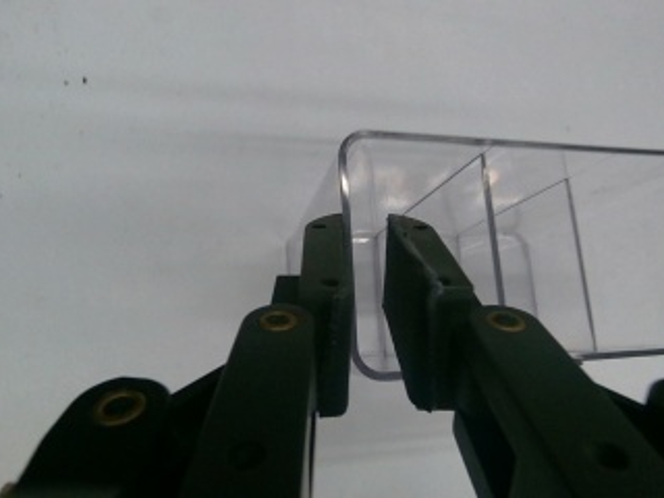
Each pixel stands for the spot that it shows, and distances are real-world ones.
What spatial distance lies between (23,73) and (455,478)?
10.43 inches

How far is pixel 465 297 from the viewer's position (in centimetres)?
8.1

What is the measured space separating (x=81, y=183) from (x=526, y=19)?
0.259m

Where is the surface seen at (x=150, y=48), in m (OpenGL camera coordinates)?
(-0.086, 0.095, -0.213)

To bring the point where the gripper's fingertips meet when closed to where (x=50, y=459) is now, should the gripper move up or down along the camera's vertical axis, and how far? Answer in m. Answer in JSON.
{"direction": "down", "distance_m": 0.022}

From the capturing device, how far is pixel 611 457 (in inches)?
2.03

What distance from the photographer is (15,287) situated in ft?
0.590

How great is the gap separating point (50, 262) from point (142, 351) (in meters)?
0.052

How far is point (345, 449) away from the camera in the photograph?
19.6 centimetres

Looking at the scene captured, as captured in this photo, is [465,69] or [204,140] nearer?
[204,140]

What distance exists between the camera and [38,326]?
0.587 ft

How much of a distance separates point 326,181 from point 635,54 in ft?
0.733

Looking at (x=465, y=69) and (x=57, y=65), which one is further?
(x=465, y=69)

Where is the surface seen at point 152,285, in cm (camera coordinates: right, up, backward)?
(-7.6, -1.5, -19.1)

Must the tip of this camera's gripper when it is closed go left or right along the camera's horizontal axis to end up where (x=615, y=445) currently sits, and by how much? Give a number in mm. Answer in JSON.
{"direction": "right", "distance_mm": 22}

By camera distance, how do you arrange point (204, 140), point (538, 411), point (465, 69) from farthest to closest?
point (465, 69) > point (204, 140) > point (538, 411)

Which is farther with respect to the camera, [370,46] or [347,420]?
[370,46]

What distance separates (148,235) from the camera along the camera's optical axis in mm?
195

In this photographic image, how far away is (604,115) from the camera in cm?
26.6

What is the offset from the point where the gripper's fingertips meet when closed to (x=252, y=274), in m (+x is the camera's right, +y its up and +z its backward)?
(-0.046, -0.010, -0.090)

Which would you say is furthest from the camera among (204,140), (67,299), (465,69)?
(465,69)

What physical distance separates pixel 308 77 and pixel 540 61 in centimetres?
14.2

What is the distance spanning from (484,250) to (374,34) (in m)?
0.129

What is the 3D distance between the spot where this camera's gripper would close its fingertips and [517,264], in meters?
0.147

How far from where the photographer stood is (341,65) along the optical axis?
233 mm

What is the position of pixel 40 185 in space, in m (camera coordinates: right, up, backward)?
(-0.123, 0.027, -0.190)

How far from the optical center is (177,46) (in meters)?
0.216
